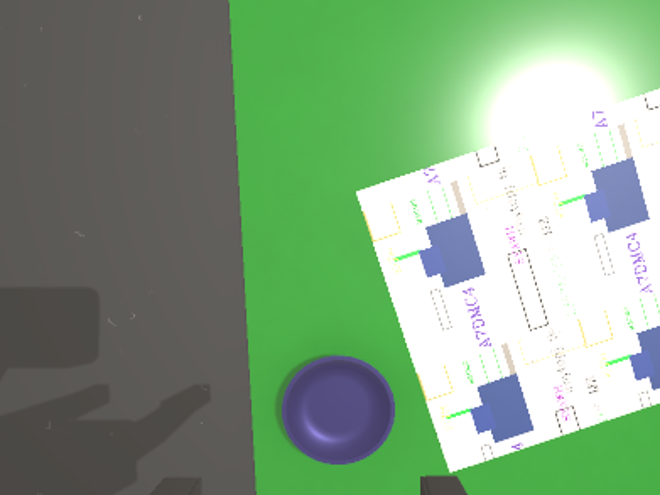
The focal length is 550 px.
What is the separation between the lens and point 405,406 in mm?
383

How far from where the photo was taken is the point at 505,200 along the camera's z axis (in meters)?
0.369

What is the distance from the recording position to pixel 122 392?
0.392 m

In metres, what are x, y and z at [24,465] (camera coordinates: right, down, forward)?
(-0.214, 0.153, 0.398)

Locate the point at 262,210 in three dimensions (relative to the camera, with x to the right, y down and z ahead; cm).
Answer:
(-4.5, -2.5, 37.6)

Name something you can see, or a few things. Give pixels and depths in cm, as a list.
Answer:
- bowl [338, 409]: 38.1 cm

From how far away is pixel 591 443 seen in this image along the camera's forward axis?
0.381 metres

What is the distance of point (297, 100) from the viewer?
1.213 ft

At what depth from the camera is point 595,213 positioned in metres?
0.368

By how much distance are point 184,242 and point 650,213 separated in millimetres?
318

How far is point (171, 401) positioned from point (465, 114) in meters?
0.281

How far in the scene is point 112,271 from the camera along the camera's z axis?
38.5 centimetres

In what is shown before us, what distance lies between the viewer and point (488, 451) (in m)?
0.384
